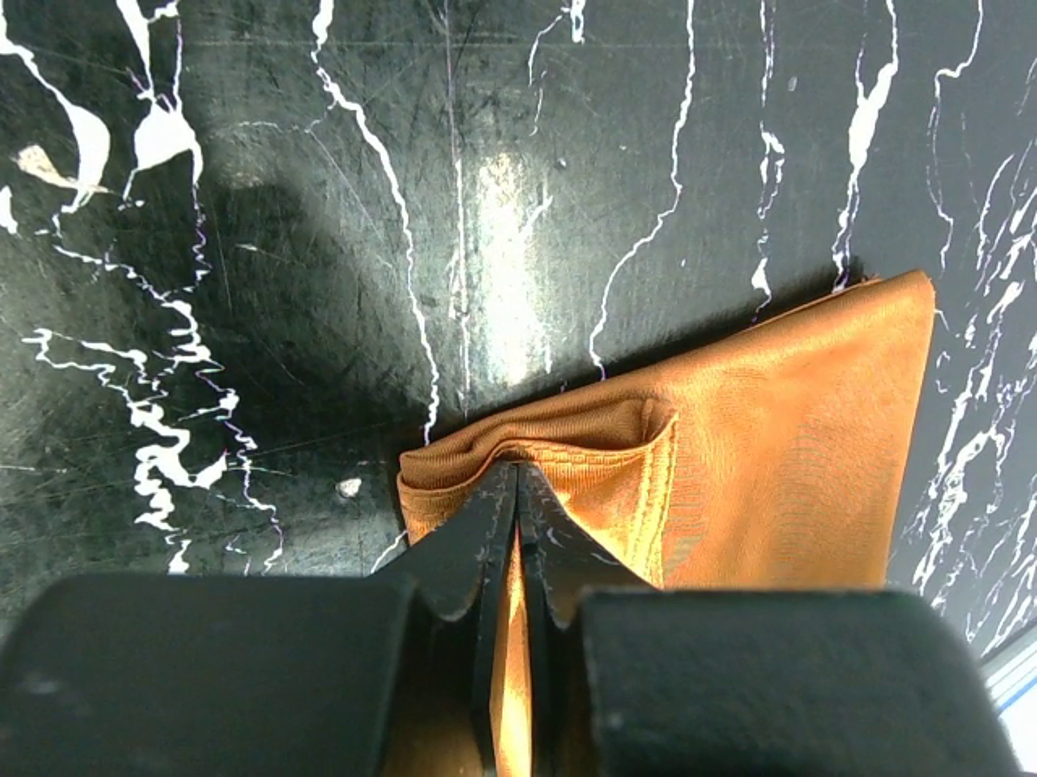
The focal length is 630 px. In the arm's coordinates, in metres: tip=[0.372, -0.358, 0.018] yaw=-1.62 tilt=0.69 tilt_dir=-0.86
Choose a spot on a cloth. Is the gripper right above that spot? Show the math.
Cloth: at (739, 462)
Going straight down, the gripper lands at: (512, 476)
Error right in the image ≈ 0.078 m
Error up in the image ≈ -0.016 m, ignoring height (the point only appears above the landing spot because of the viewpoint)
Image right, in the arm's axes = (cos(yaw), sin(yaw)) = (cos(-1.62), sin(-1.62)) = (-0.049, -0.999)
Image up, in the arm's axes = (-sin(yaw), cos(yaw)) = (0.999, -0.049)
Move = error right × image right + error up × image up = 0.078 × (-0.049, -0.999) + (-0.016) × (0.999, -0.049) = (-0.020, -0.077) m
Goal = tip + move = (0.372, -0.358) + (-0.020, -0.077) = (0.352, -0.435) m
Length of the move = √((-0.020)² + (-0.077)²) = 0.080 m
Lined up (within 0.02 m)? 0.080 ≥ 0.02, so no
